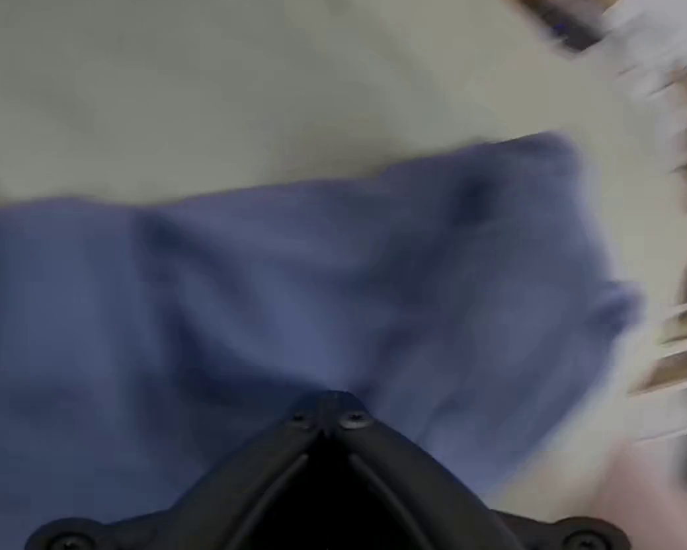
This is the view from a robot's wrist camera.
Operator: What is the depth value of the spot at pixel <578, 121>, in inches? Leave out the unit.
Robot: 14.3
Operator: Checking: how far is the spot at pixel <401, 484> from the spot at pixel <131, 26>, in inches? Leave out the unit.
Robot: 8.7
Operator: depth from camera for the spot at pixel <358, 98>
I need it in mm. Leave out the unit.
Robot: 190
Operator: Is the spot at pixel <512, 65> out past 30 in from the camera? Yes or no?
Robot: No.
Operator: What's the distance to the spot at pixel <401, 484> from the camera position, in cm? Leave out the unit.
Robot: 6.8
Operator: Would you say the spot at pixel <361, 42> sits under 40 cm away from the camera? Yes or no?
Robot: Yes.
